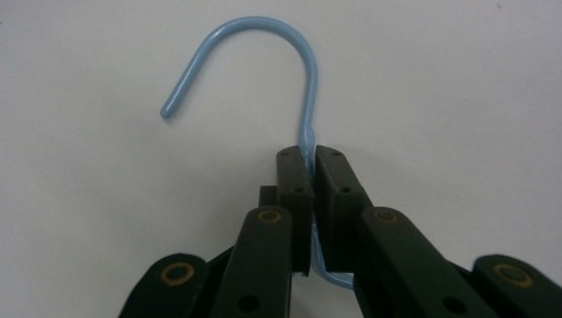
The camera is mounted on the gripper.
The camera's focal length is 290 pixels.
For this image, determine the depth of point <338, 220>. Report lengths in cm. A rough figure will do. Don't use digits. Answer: seven centimetres
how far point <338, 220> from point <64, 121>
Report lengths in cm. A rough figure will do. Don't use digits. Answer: eleven centimetres
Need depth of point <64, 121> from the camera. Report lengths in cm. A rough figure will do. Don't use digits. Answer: eleven centimetres
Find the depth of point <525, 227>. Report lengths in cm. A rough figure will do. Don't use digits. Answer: eleven centimetres
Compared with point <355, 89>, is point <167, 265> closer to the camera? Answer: yes
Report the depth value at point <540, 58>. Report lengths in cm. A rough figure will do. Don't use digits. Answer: eleven centimetres
